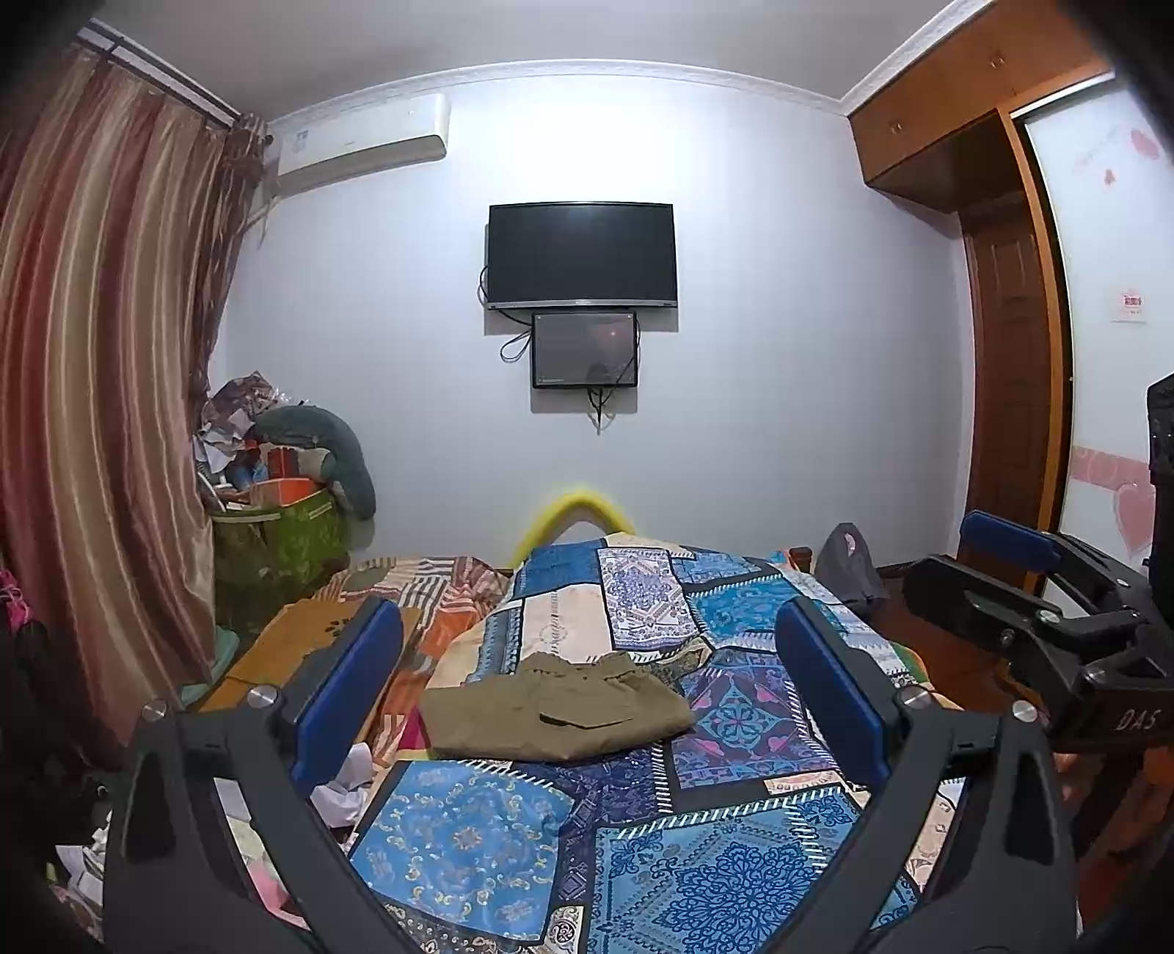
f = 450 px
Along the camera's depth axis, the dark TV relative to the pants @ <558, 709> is farther.
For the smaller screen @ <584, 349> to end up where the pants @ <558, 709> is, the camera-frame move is 20 mm left, 760 mm down and 1136 mm back.
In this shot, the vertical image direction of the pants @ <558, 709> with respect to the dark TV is down.
